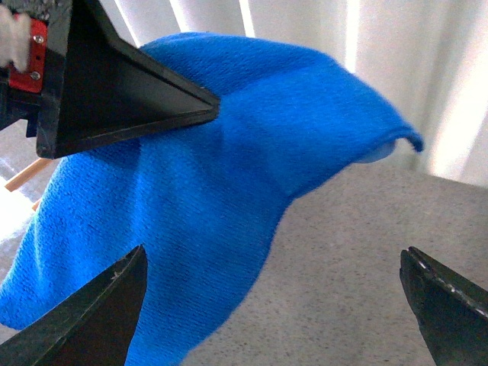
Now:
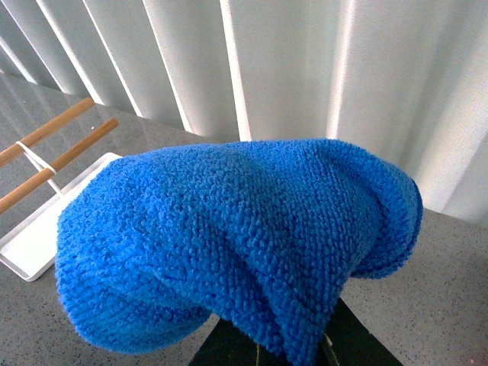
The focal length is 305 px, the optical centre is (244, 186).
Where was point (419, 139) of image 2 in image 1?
[433, 109]
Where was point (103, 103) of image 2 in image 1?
hidden
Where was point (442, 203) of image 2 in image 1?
[459, 171]
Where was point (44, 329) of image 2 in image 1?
hidden
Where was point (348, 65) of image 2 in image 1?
[359, 42]
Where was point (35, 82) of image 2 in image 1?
hidden
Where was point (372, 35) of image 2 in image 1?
[380, 12]
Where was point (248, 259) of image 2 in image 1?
moved
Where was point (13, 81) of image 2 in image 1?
hidden
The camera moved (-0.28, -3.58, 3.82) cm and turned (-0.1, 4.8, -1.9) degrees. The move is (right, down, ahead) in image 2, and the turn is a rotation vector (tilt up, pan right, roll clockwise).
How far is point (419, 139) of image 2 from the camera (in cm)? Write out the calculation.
Same point in image 1: (433, 109)
Lens distortion: small
Without the rotation = (433, 109) rotated by (0.1, -4.8, 1.9) degrees = (402, 118)
Parallax in y = 118 − 139 = -21 px
Pixels from centre = 118 − 186 = -68 px
Depth = (focal length × move down − pixels from centre × move ahead) / parallax = (305 × (-3.58) − (-68) × 3.82) / (-21) = (-1091.9 − (-259.76)) / (-21) = -832.14 / (-21) = 39.6 cm
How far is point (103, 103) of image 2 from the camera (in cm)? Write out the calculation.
Same point in image 1: hidden, so can't triangulate
Depth ≈ 72.7 cm
